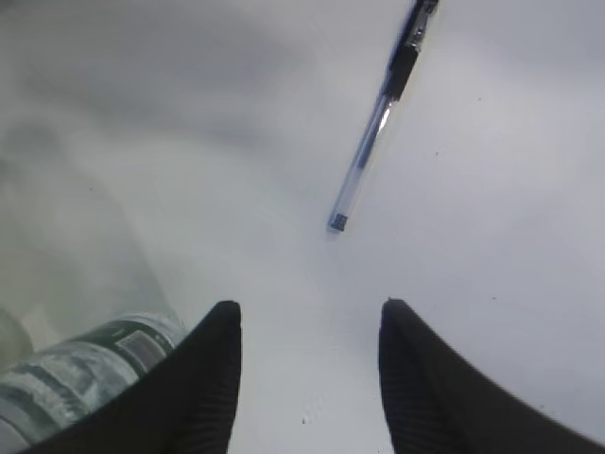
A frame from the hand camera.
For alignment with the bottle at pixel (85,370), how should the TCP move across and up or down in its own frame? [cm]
Left: 8 cm, down: 4 cm.
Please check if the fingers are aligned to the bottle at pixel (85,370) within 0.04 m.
No.
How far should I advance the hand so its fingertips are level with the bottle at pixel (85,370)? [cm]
Approx. 3 cm.
